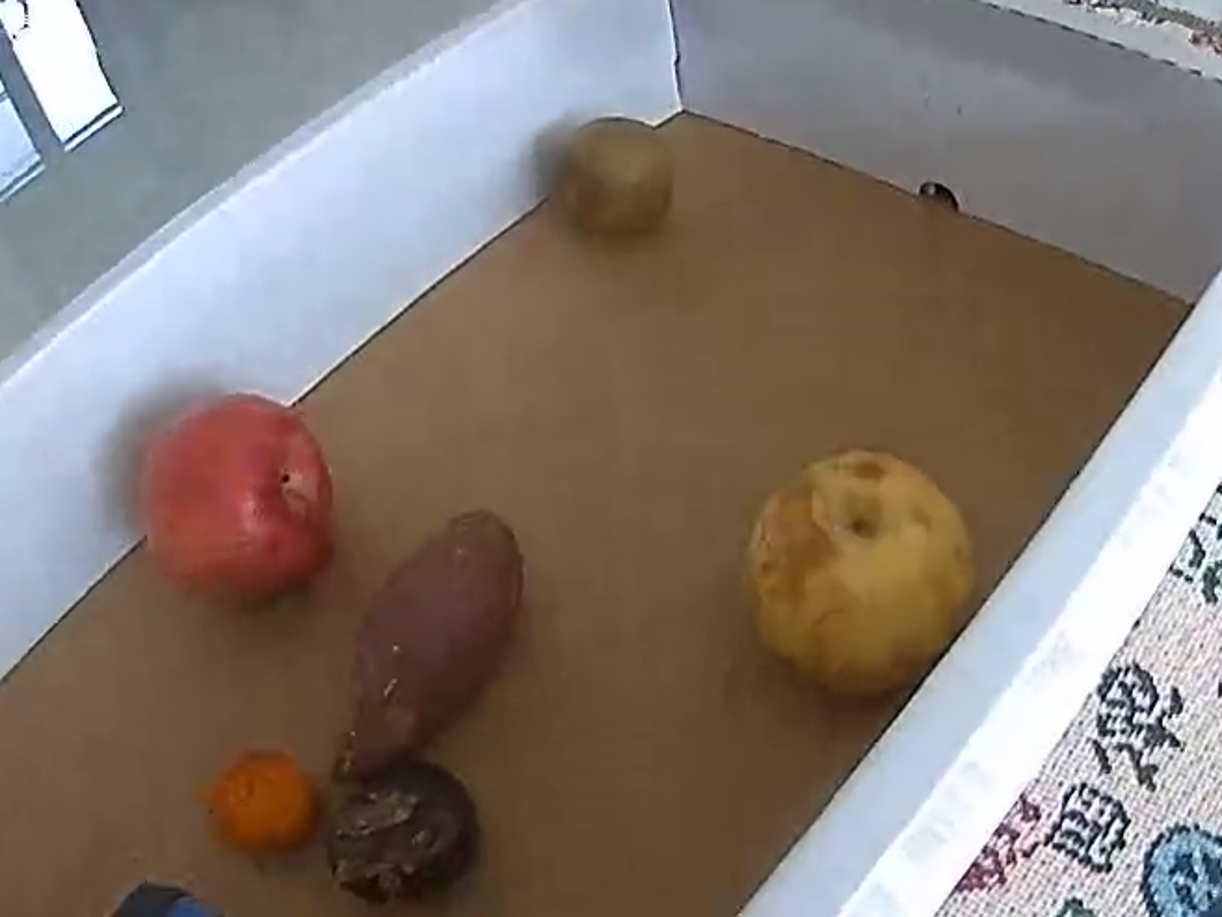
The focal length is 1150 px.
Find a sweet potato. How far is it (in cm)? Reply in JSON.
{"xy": [439, 622], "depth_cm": 32.1}
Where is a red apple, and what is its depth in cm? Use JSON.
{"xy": [233, 480], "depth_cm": 33.1}
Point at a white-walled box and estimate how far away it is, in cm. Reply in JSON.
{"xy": [1070, 136], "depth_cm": 38.9}
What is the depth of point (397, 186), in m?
0.416
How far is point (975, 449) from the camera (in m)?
0.375
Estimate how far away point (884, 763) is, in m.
0.212
